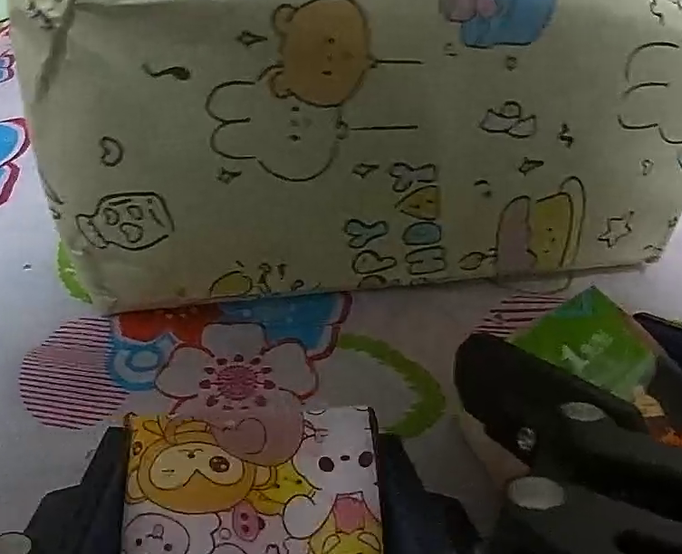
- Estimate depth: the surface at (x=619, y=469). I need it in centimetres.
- 7.1 cm
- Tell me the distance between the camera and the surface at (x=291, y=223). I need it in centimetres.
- 13.5 cm
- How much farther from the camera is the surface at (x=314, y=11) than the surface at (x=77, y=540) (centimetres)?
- 2.7 cm
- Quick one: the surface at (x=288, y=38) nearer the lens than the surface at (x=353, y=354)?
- Yes
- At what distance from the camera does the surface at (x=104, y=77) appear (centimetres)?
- 9.5 cm
